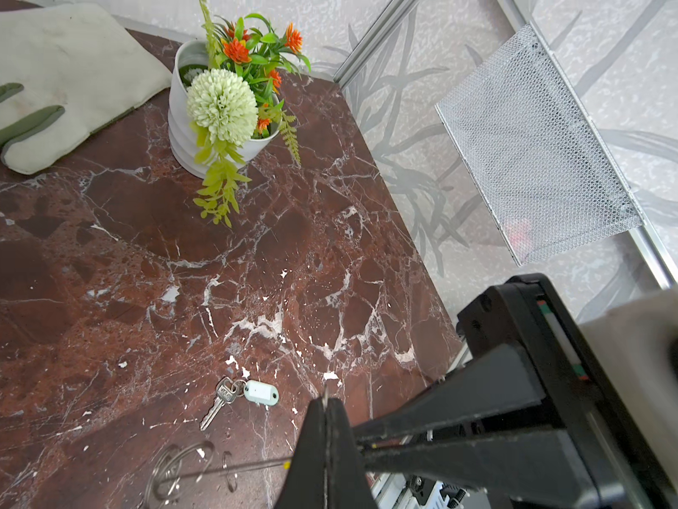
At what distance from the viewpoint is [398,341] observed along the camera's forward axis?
557 mm

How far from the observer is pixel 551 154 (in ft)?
1.834

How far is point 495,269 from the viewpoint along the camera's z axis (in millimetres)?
697

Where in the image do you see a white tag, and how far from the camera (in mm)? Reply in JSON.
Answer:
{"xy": [260, 393], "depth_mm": 345}

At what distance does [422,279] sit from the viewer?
0.699 meters

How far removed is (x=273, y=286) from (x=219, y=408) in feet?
0.523

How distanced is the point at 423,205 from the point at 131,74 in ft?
2.122

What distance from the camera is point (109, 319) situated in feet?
0.904

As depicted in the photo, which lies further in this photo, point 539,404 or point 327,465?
point 539,404

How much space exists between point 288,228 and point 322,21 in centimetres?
46.4

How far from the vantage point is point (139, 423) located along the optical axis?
264 millimetres

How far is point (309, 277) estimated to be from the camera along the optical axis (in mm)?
465

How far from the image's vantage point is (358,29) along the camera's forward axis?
27.45 inches

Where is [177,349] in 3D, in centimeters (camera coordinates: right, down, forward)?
(-17.8, 9.8, 30.6)

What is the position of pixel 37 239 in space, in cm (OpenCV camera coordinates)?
(-28.8, -1.3, 25.9)

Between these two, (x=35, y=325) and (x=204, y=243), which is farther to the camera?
(x=204, y=243)

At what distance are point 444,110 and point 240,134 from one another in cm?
48.3

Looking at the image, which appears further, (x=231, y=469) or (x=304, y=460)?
(x=231, y=469)

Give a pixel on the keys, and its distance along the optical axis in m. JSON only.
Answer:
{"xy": [224, 399], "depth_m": 0.319}
